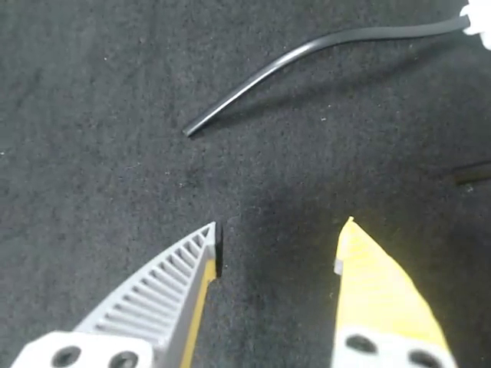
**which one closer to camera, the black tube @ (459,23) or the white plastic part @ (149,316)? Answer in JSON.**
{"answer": "white plastic part"}

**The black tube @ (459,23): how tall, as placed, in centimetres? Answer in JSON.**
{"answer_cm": 2.1}

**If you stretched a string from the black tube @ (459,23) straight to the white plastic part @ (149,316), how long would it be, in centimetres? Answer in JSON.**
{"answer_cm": 15.9}

